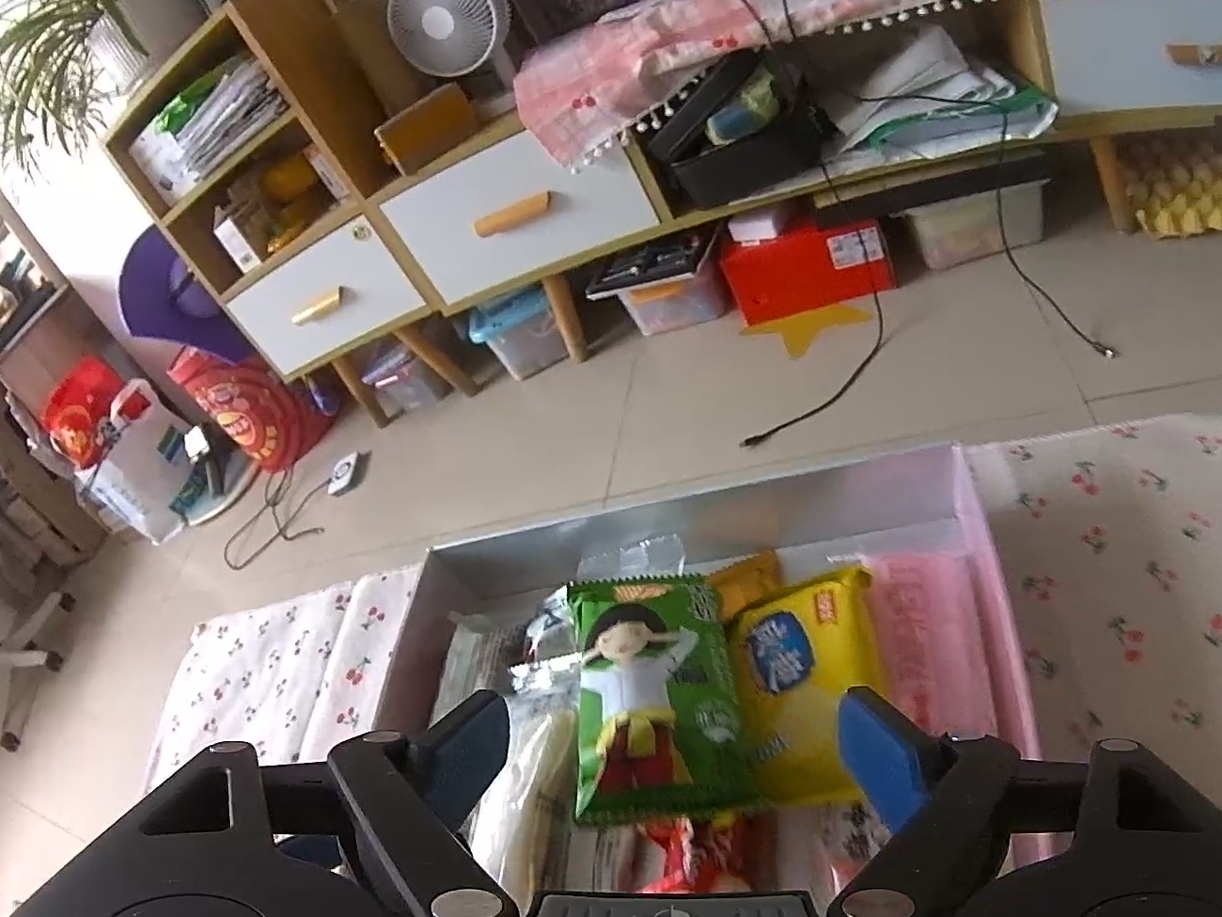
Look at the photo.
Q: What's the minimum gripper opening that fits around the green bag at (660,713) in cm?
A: 4.7
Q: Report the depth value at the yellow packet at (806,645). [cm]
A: 22.7
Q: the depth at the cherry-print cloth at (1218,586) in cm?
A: 21.5
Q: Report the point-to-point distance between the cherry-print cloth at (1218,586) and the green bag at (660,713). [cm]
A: 22.0
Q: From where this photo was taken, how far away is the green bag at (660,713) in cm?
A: 19.3
